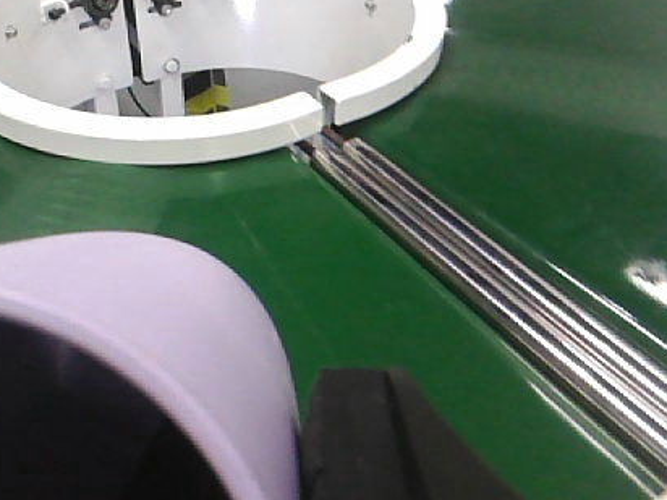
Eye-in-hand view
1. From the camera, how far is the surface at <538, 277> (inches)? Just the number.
28.0
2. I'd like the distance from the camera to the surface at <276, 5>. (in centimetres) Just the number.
127.5
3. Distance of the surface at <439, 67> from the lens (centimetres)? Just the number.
100.6
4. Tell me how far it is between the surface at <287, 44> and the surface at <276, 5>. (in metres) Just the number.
0.064
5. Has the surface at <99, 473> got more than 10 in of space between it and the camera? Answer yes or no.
no
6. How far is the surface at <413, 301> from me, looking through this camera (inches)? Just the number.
26.8
